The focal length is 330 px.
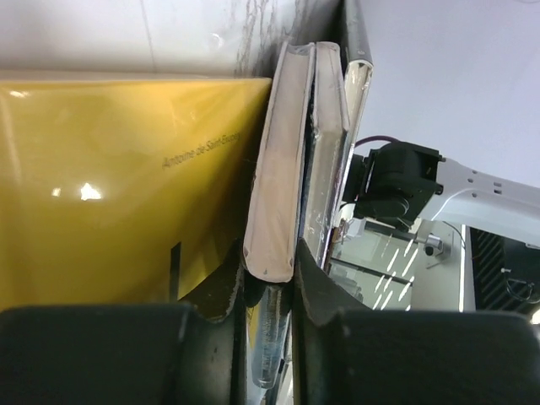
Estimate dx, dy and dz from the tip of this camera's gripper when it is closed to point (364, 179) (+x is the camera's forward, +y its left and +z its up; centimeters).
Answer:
(24.7, -10.9, 4.8)

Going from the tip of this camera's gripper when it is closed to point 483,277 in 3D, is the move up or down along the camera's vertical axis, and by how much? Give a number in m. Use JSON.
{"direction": "down", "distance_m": 0.176}

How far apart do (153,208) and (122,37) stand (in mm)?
46

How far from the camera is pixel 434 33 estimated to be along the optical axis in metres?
0.550

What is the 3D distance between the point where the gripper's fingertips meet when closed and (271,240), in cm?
3.6

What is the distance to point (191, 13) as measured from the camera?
11.0cm

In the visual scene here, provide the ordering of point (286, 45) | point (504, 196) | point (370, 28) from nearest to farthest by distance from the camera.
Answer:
point (286, 45) → point (504, 196) → point (370, 28)

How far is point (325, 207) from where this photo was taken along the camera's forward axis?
16.2 cm

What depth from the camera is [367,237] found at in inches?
199.43

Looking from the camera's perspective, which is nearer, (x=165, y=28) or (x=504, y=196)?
(x=165, y=28)

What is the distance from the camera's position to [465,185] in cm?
36.1

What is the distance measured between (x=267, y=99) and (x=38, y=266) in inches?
5.03

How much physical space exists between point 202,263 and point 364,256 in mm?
5164

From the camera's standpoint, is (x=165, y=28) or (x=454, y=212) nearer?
(x=165, y=28)

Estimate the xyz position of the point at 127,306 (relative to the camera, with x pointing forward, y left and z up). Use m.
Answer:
(0.036, 0.016, -0.011)

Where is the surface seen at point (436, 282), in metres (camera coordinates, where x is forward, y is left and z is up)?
(0.959, -0.471, -0.229)

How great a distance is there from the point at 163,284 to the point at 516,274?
966 mm

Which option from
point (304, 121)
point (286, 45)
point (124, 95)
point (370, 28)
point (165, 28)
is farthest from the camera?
point (370, 28)

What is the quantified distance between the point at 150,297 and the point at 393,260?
519.6cm

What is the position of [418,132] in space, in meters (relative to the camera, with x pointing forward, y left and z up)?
(0.675, -0.293, 0.147)

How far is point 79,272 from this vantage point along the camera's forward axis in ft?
0.243

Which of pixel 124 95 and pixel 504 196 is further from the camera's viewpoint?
pixel 504 196

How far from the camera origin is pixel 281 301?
0.116 metres

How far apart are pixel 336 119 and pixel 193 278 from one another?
9.0 cm

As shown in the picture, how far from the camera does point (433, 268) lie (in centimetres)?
99.2

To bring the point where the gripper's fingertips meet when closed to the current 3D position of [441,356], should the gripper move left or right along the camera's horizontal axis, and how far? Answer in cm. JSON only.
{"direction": "right", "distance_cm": 1.8}

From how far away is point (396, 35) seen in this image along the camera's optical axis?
1.876ft
